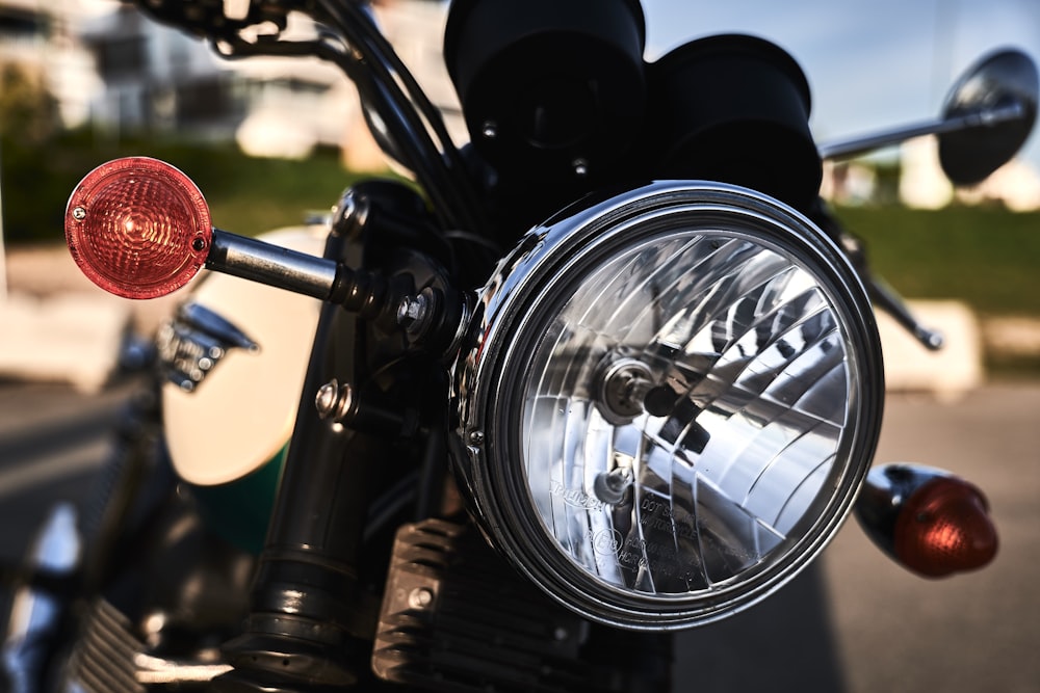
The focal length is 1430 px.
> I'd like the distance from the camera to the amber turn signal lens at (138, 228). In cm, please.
about 57.4 cm
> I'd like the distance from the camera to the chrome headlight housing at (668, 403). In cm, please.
about 63.1 cm
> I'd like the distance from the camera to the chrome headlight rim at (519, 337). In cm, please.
about 58.3 cm
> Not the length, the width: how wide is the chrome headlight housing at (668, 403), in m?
about 0.184 m
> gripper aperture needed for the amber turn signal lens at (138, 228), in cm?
about 5.9 cm
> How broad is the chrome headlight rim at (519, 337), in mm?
about 184 mm
